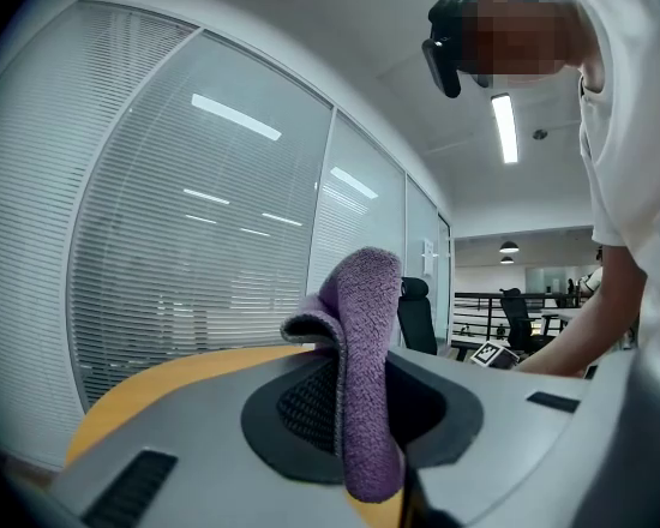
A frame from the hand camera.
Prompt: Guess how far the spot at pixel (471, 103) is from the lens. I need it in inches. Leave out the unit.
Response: 59.5

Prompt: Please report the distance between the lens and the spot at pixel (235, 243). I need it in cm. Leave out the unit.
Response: 78.0

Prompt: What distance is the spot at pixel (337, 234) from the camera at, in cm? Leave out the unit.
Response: 116.8

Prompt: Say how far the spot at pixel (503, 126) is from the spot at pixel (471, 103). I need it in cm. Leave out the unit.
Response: 81.1

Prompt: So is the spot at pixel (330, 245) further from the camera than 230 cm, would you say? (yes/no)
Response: no

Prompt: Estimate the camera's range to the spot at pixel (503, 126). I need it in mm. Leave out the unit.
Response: 1129

